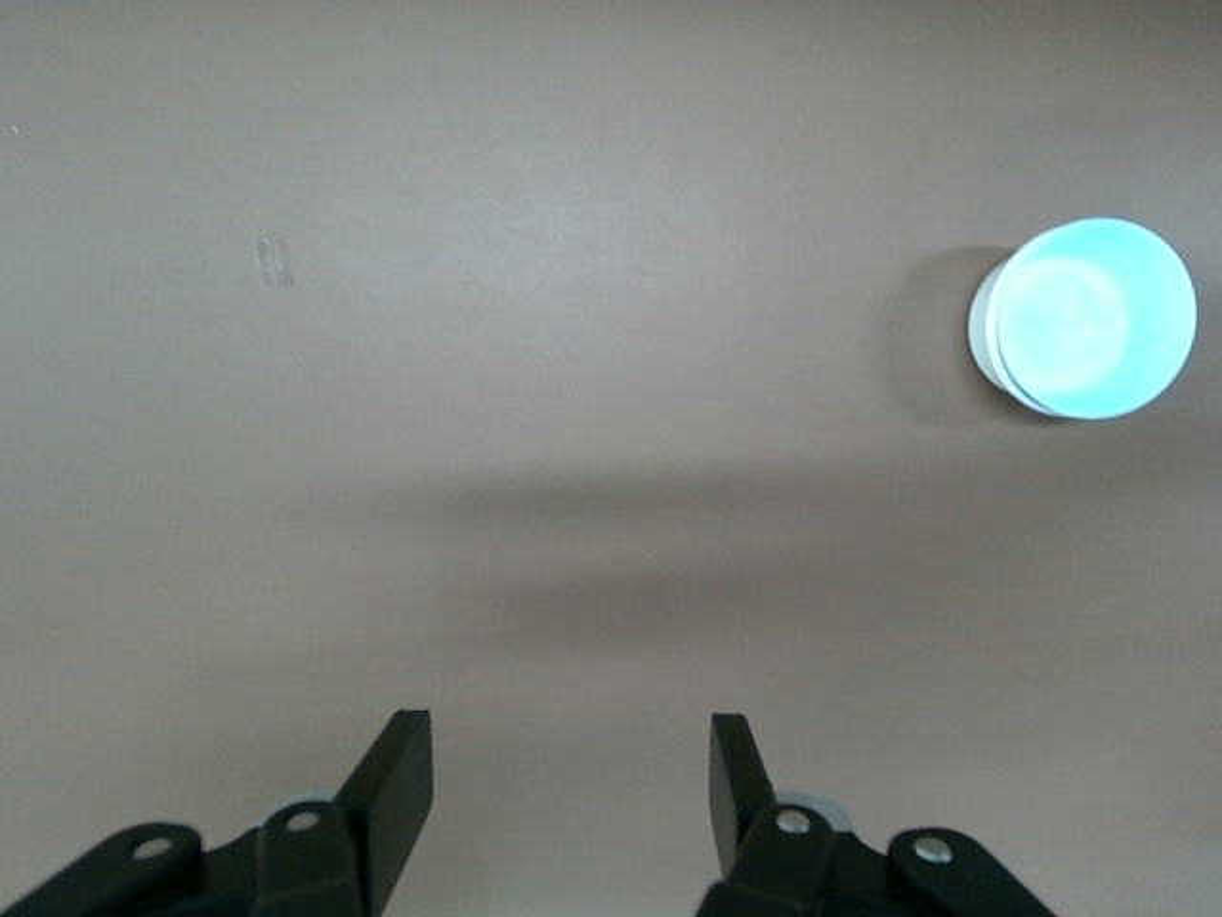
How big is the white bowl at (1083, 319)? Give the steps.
Actual span ≈ 12.4 cm
Edge pixels: (1025, 244), (1149, 402)
Span in pixels = √((1149 - 1025)² + (402 - 244)²) = 201 px
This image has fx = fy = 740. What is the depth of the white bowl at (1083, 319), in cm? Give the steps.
Distance from the camera = focal length × actual span / span in pixels = 740 × 12.4 / 201 = 45.7 cm
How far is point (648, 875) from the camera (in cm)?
54.4
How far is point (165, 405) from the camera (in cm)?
47.1
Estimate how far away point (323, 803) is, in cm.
11.8
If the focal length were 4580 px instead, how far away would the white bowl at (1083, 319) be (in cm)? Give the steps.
Distance from the camera = focal length × actual span / span in pixels = 4580 × 12.4 / 201 = 282.5 cm
